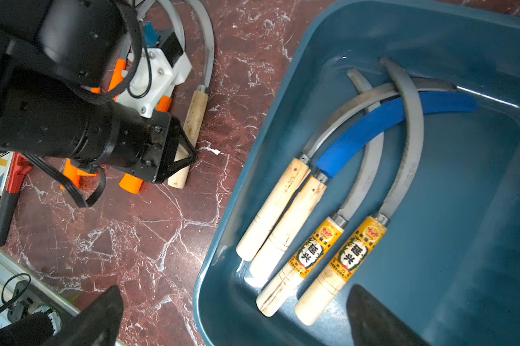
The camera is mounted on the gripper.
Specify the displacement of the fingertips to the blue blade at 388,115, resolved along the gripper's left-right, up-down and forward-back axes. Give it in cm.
right 16.5 cm; up 2.8 cm; forward 17.8 cm

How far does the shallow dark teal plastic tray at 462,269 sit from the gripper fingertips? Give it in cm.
26.3 cm

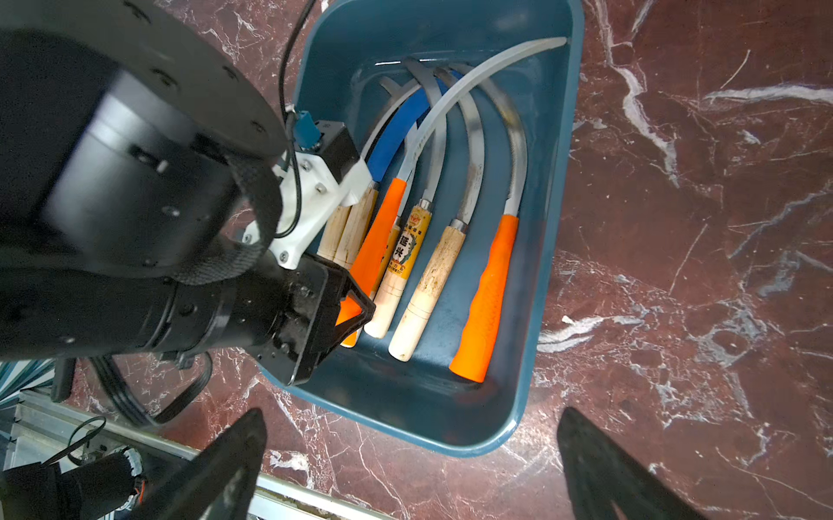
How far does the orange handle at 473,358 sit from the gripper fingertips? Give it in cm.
18.1 cm

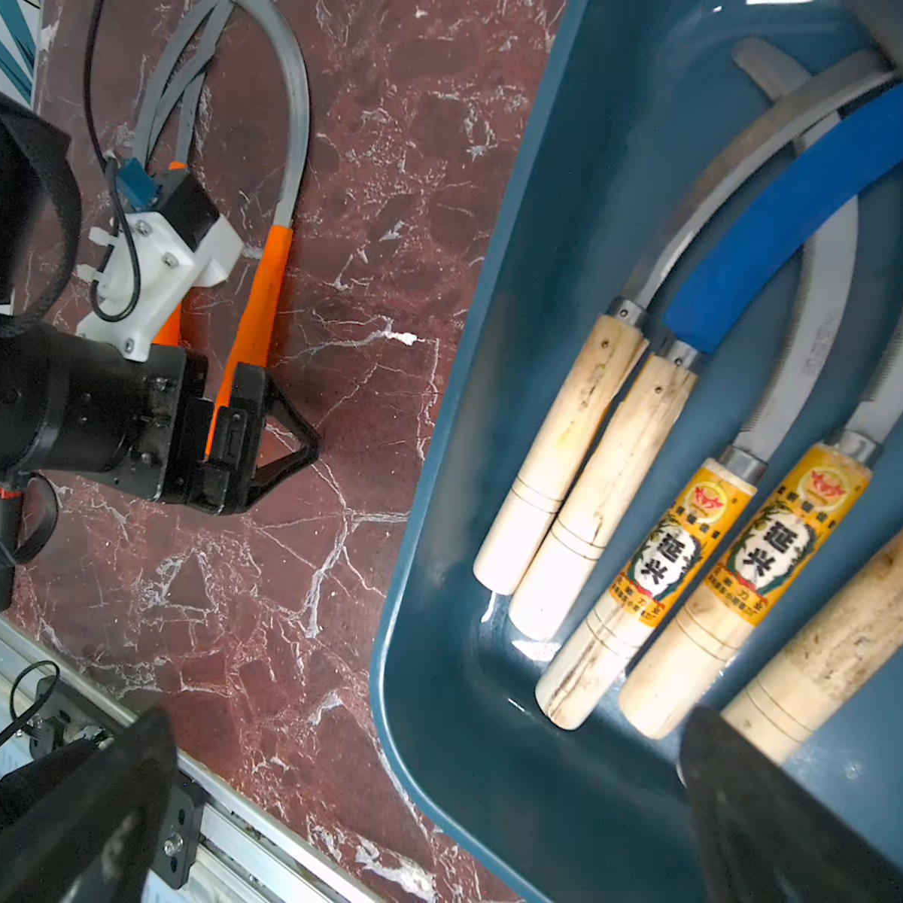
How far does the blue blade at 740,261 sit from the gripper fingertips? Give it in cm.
20.2 cm

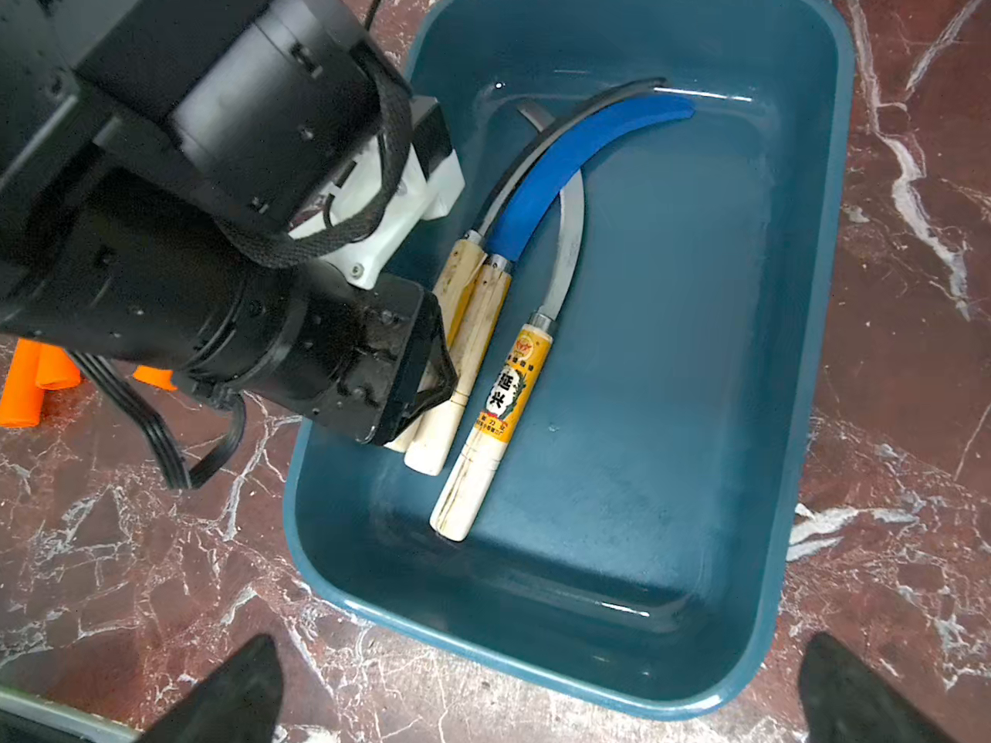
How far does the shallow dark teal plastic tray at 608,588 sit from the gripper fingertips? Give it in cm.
22.2 cm

